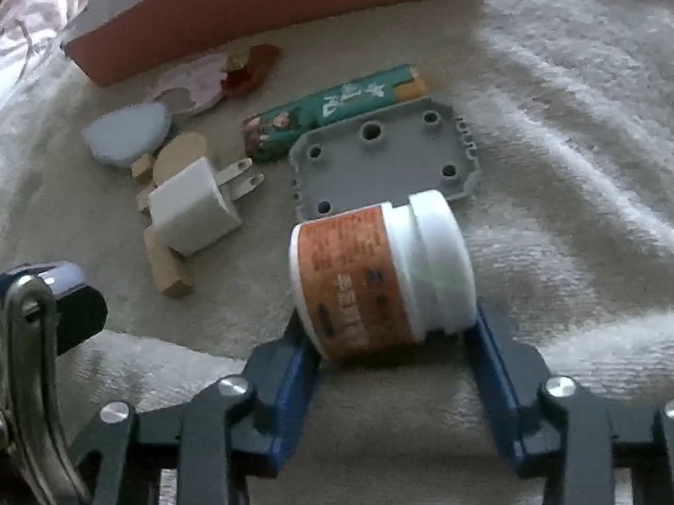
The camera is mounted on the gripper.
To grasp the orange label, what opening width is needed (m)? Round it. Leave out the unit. 0.02
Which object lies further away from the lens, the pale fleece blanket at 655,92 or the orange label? pale fleece blanket
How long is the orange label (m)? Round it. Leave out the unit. 0.04
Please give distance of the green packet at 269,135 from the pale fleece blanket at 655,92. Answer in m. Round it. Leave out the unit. 0.16
